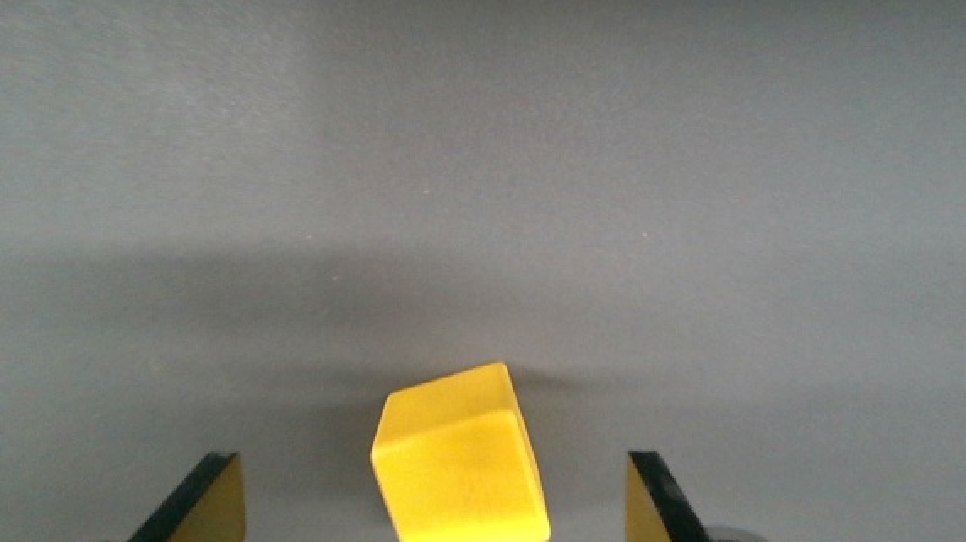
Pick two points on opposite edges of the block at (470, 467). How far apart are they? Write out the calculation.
Actual size ≈ 5.0 cm
Endpoints: (381, 494), (532, 449)
Apparent size = sqrt((532 - 381)^2 + (494 - 449)^2) = 158 px
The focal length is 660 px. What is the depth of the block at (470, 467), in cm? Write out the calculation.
Distance = focal length * actual size / apparent size = 660 * 5.0 / 158 = 20.9 cm
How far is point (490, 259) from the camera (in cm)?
25.3
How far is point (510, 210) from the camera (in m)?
0.25
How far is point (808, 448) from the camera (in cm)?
26.4
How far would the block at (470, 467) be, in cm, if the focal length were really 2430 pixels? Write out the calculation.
Distance = focal length * actual size / apparent size = 2430 * 5.0 / 158 = 76.9 cm
